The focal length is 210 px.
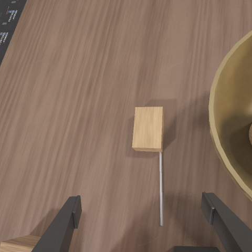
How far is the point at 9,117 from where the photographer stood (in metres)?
0.279

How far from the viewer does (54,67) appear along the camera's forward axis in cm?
28.7

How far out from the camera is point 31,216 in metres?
0.229

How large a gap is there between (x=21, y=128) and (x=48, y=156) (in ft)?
0.189

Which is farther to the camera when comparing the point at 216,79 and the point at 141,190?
the point at 141,190

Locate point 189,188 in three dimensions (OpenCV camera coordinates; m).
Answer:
(0.060, 0.059, 0.199)

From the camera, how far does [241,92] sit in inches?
7.59

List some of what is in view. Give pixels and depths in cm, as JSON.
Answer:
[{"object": "block", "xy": [148, 129], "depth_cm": 20.8}]

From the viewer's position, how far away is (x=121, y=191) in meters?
0.214

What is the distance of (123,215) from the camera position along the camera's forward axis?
20.6cm

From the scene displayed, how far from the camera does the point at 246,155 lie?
0.614 feet

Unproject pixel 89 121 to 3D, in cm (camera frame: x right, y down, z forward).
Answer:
(-4.3, -0.5, 24.8)

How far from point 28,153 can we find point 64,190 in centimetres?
6.9

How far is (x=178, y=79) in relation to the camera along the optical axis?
9.29 inches

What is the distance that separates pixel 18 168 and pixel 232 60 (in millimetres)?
250

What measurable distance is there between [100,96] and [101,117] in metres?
0.027
